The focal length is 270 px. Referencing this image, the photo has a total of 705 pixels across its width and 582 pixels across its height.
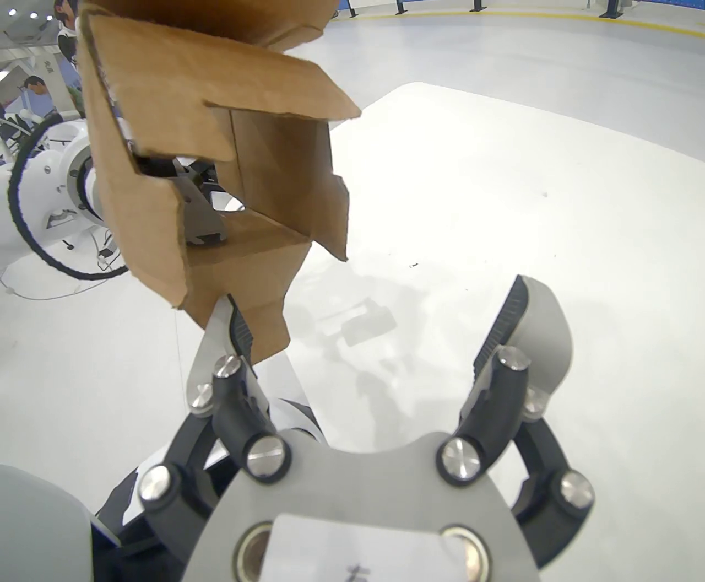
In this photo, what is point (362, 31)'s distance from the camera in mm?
3717

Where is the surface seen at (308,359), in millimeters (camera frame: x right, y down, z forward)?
(-62, 109, 327)

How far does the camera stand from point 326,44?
12.680ft

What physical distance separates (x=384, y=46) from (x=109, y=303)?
3.698 metres

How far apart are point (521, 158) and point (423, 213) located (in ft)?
0.589

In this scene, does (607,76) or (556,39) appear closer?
(607,76)

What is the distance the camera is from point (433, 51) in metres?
2.477

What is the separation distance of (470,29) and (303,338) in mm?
3559

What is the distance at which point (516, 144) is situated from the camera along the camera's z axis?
17.30 inches

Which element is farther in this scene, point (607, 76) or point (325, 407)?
point (607, 76)

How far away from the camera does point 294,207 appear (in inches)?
5.80

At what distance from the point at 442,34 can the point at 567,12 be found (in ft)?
3.753

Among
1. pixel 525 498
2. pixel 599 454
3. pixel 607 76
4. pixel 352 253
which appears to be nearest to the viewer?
pixel 525 498

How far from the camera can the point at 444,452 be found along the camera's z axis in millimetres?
53

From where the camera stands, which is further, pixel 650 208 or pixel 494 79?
pixel 494 79

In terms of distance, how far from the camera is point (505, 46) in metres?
2.123

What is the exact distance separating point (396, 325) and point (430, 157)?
33.4 cm

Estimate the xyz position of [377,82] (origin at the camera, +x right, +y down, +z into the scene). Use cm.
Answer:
(17.1, -175.4, 243.3)

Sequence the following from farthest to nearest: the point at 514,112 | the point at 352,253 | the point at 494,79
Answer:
the point at 494,79
the point at 514,112
the point at 352,253

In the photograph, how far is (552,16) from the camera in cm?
225.6

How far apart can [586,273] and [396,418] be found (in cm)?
25.9

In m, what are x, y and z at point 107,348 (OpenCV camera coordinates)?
(-1.407, 0.432, 1.367)

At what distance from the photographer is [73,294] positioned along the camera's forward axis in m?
1.810
